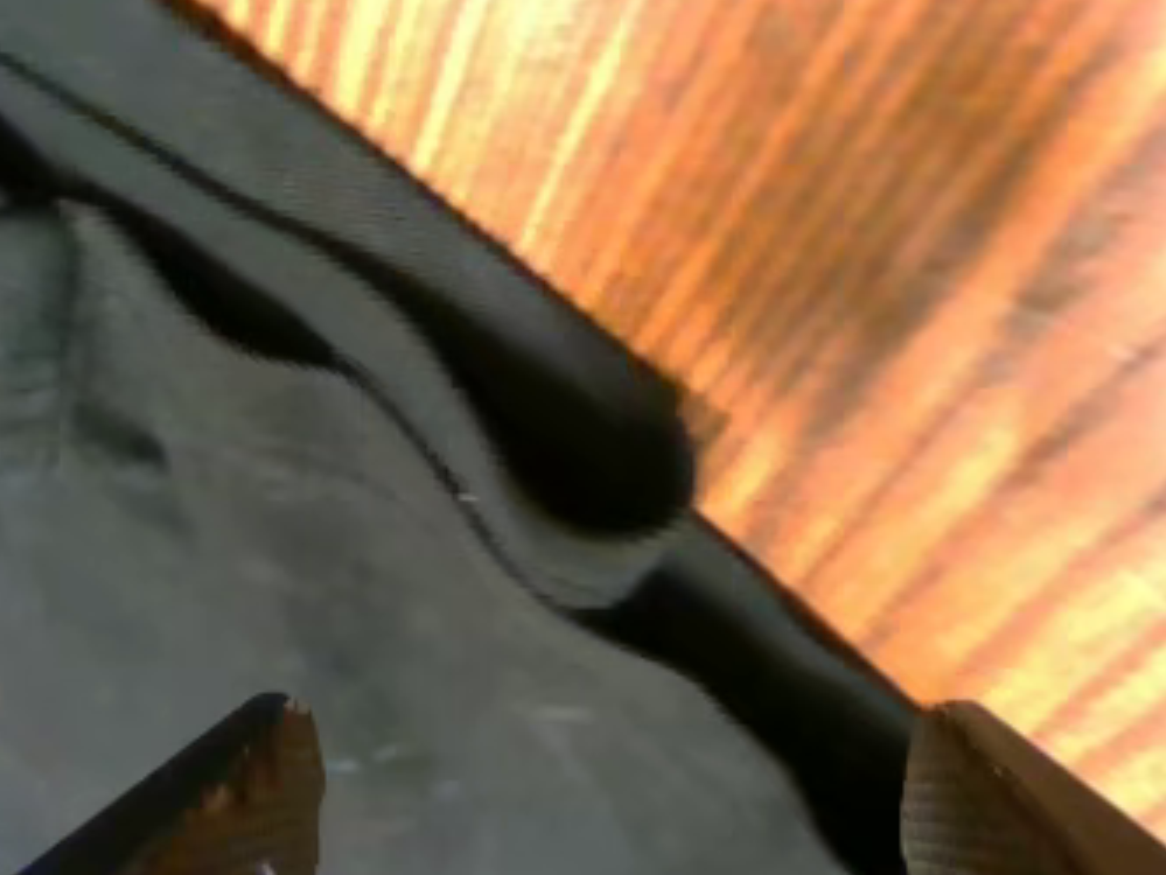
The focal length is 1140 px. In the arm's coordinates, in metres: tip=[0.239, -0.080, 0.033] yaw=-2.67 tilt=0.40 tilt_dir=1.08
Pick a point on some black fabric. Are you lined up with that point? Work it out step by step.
Black fabric: pixel (78, 439)
Where the gripper would land: (737, 433)
Offset right in the image ~ -0.090 m
Offset up in the image ~ -0.020 m
Image right, in the arm's axes = (cos(yaw), sin(yaw)) = (cos(-2.67), sin(-2.67)) = (-0.891, -0.454)
Image up, in the arm's axes = (-sin(yaw), cos(yaw)) = (0.454, -0.891)
Move = offset right * image right + offset up * image up = -0.090 * (-0.891, -0.454) + (-0.020) * (0.454, -0.891) = (0.071, 0.059) m
Target = tip + move = (0.239, -0.080) + (0.071, 0.059) = (0.310, -0.021) m
Distance to move = sqrt(0.071**2 + 0.059**2) = 0.092 m
Lined up (within 0.02 m)? 0.092 >= 0.02, so no
